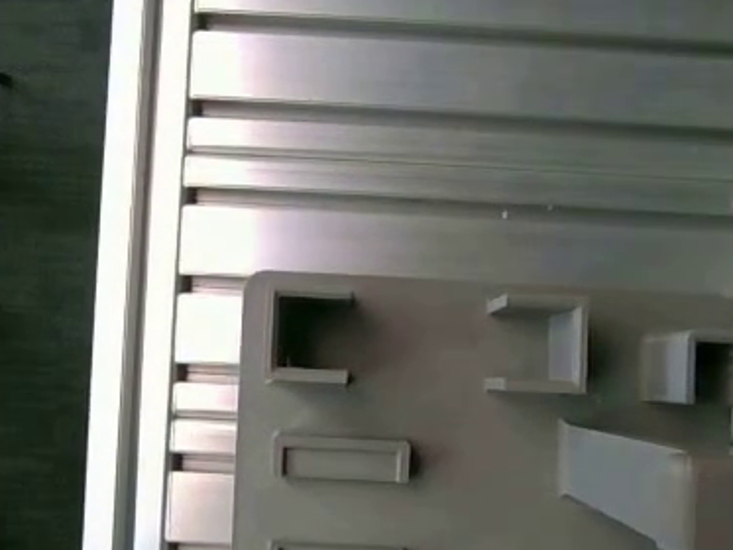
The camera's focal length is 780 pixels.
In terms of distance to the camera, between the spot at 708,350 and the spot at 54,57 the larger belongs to the spot at 54,57.
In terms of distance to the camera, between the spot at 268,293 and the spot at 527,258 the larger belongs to the spot at 527,258.
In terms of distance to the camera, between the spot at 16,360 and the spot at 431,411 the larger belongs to the spot at 16,360.
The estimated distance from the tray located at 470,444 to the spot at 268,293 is 11 cm.
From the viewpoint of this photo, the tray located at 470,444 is 34 cm away.
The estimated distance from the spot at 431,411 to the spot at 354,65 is 16 cm.
